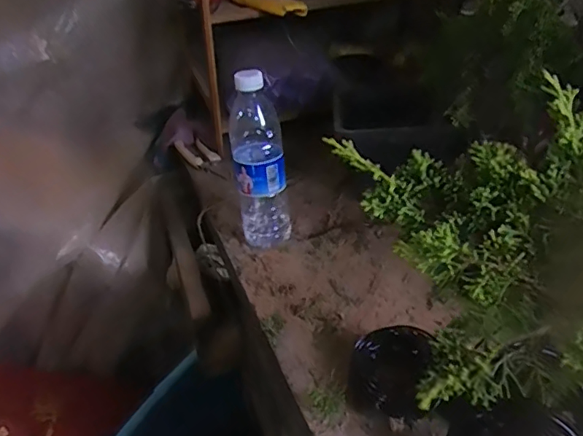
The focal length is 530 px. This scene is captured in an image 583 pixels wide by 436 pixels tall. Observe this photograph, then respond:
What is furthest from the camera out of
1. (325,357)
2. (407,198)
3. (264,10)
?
(264,10)

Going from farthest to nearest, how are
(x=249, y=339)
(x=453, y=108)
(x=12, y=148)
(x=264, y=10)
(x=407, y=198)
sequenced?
(x=12, y=148) > (x=264, y=10) > (x=249, y=339) > (x=453, y=108) > (x=407, y=198)

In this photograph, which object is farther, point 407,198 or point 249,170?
point 249,170

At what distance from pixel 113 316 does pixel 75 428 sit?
0.798ft

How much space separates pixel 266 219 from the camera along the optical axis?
2.220 ft

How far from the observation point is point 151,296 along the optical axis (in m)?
0.883

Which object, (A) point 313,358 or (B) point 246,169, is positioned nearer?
(A) point 313,358

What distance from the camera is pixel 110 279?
0.824m

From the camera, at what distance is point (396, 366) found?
48.2cm

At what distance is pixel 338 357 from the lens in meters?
0.501

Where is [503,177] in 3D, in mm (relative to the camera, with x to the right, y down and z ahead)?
(80, -15, 202)

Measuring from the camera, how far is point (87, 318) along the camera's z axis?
0.867 m

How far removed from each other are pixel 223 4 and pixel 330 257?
16.53 inches

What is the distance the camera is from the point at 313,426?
0.445 m

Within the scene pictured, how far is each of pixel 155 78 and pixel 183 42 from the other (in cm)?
9.7

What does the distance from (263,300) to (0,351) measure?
509mm

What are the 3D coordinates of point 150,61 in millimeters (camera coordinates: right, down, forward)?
(-268, -297, 1014)

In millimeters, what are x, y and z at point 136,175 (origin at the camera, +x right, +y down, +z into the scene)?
(-256, -70, 879)

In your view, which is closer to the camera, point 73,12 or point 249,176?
point 249,176

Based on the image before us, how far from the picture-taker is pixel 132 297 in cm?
87.2

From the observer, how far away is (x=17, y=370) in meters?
0.868

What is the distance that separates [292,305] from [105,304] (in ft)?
1.390

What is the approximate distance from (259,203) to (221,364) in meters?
0.219
